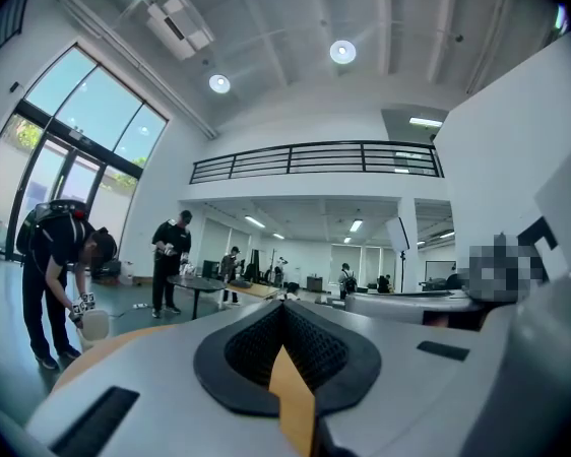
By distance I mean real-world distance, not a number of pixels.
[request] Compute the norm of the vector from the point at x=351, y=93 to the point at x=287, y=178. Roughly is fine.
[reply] approx. 233 centimetres
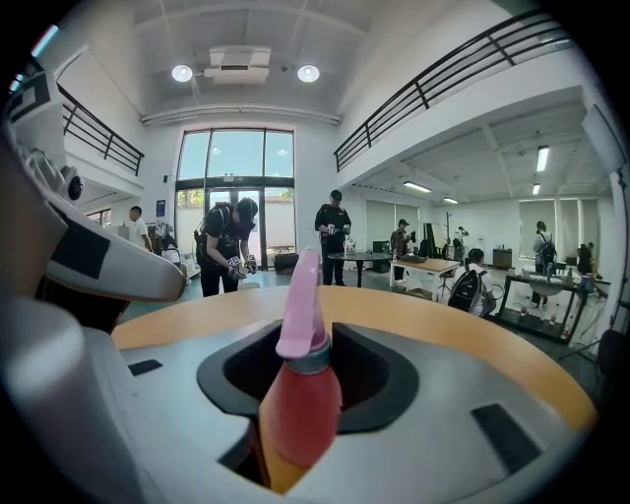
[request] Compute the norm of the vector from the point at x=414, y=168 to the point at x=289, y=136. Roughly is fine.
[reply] approx. 302 centimetres
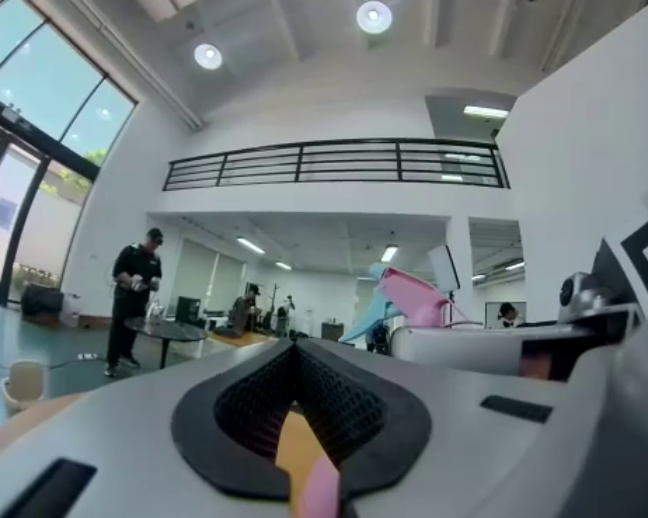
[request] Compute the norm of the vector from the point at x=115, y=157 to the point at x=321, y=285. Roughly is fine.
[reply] approx. 491 centimetres
